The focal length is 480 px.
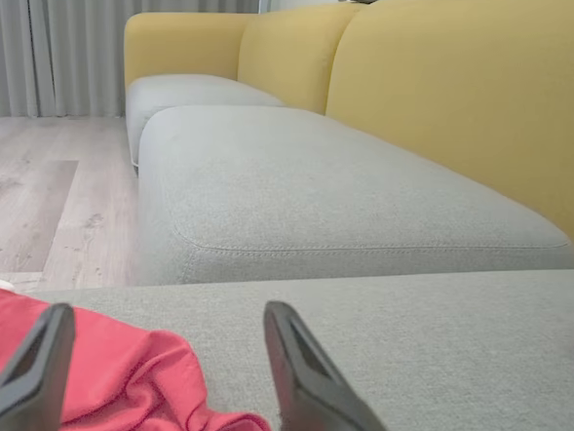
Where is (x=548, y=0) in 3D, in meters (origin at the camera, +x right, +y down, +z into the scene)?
(0.416, -0.347, 0.936)

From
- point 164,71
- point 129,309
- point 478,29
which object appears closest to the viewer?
point 129,309

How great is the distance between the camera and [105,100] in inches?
132.54

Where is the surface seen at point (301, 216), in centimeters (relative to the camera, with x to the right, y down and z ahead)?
(1.7, 0.3, 63.3)

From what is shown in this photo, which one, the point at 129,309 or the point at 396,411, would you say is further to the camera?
the point at 129,309

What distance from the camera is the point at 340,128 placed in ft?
4.179

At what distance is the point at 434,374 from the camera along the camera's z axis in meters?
0.291

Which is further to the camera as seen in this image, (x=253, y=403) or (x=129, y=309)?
(x=129, y=309)

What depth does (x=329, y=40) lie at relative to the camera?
169.0 cm

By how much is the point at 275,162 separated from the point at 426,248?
0.292 meters

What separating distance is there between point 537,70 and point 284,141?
417mm

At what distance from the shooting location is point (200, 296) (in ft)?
1.188

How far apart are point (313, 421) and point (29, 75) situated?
368.3cm

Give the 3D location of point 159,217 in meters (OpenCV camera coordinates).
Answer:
(-0.184, 0.002, 0.685)

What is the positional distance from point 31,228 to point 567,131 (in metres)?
1.307

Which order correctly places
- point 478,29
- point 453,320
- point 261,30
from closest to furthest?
point 453,320, point 478,29, point 261,30

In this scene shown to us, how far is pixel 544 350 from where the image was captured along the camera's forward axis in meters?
0.337

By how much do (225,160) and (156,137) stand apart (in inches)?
15.01

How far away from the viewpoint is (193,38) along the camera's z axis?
2.647m

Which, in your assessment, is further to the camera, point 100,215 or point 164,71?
point 164,71

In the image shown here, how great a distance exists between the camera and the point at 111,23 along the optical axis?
3.234 metres

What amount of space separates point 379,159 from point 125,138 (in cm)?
208.6

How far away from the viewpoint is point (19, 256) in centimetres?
117.0
